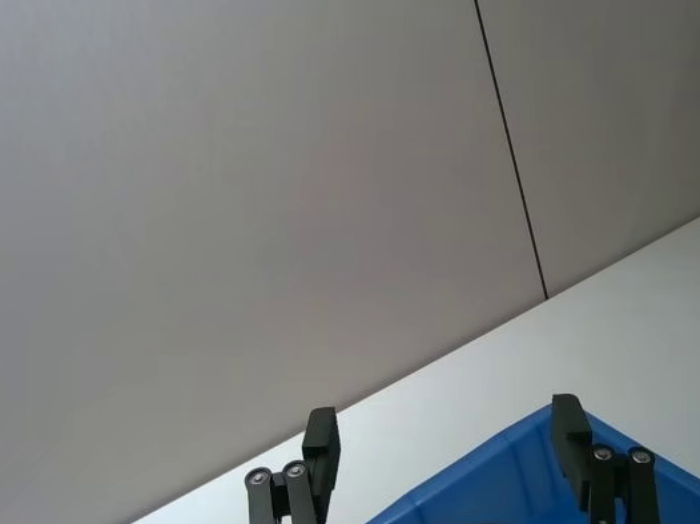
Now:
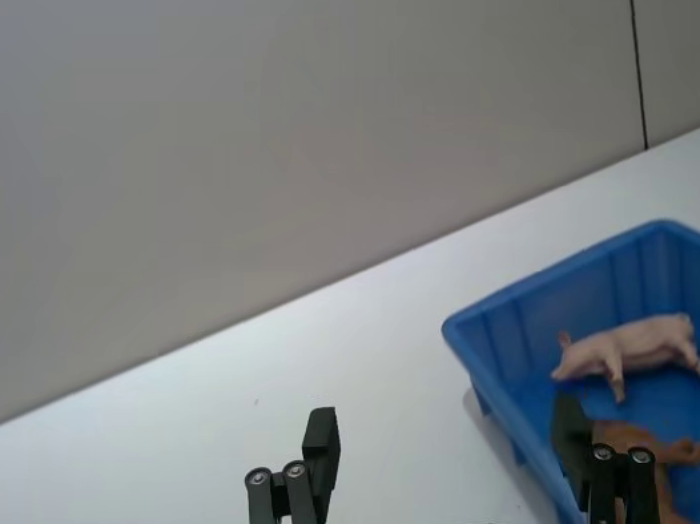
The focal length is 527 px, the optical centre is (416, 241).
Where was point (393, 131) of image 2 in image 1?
[294, 304]
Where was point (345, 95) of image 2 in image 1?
[242, 273]
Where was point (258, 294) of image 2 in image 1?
[145, 495]
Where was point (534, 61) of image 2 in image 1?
[431, 227]
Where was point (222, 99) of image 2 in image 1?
[106, 287]
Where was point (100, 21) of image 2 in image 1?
out of view
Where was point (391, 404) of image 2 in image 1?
out of view
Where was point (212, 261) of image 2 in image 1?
[88, 464]
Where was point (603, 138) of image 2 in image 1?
[505, 292]
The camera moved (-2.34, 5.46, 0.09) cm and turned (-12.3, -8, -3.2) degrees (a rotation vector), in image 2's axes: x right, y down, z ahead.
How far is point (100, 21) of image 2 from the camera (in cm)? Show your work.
Match in image 1: out of view, so can't triangulate
Depth ≈ 41.0 cm
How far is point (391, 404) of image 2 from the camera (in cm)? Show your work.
Match in image 1: out of view, so can't triangulate
Depth ≈ 37.1 cm
